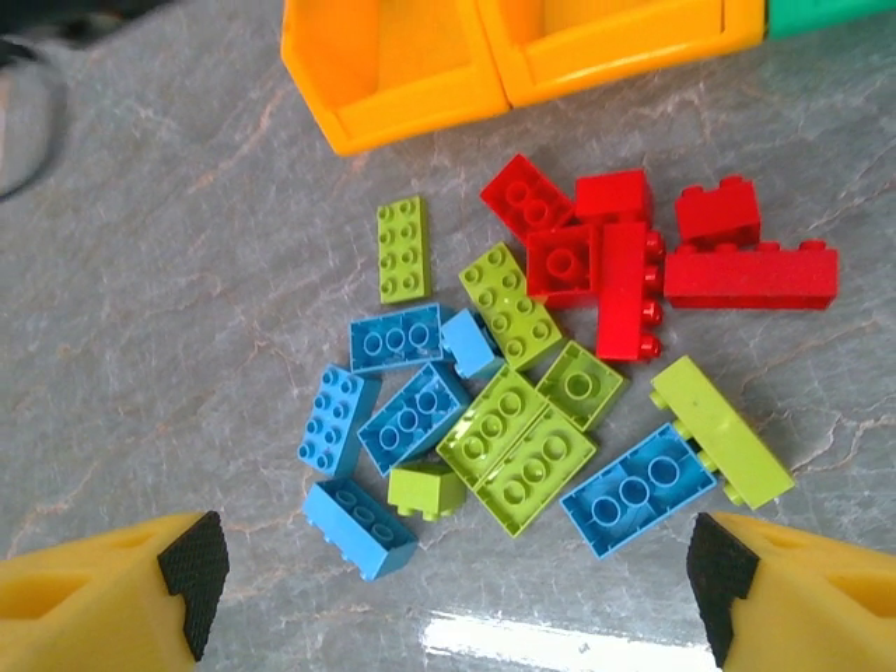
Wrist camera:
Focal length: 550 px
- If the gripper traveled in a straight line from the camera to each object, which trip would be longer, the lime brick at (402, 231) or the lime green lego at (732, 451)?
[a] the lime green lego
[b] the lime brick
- [b]
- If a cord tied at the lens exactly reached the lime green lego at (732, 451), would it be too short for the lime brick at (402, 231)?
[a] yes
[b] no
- [a]
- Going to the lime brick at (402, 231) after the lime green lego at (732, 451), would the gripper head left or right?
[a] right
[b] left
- [b]
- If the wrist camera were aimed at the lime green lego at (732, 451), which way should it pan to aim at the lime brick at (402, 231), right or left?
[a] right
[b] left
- [b]
